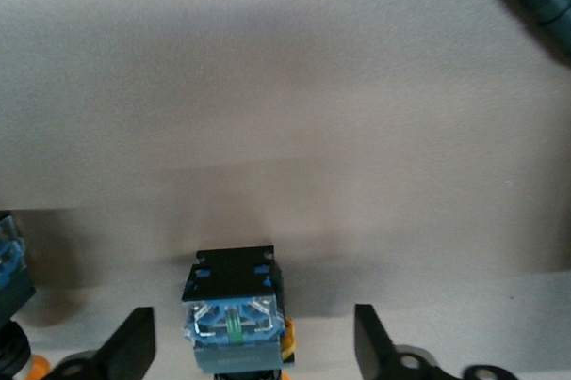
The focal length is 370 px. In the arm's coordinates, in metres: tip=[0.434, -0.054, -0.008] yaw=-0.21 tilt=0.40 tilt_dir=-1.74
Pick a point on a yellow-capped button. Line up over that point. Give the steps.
Yellow-capped button: at (236, 320)
Where the gripper would land: (256, 315)
Gap right in the image ≈ -0.005 m
Gap up in the image ≈ 0.025 m
Image right, in the arm's axes = (cos(yaw), sin(yaw)) = (cos(-0.21), sin(-0.21)) = (0.978, -0.208)
Image up, in the arm's axes = (-sin(yaw), cos(yaw)) = (0.208, 0.978)
Move = gap right × image right + gap up × image up = -0.005 × (0.978, -0.208) + 0.025 × (0.208, 0.978) = (0.000, 0.025) m
Target = tip + move = (0.434, -0.054) + (0.000, 0.025) = (0.434, -0.029) m
Length of the move = √(0.000² + 0.025²) = 0.025 m
Lined up before the move (within 0.02 m)? 0.025 ≥ 0.02, so no
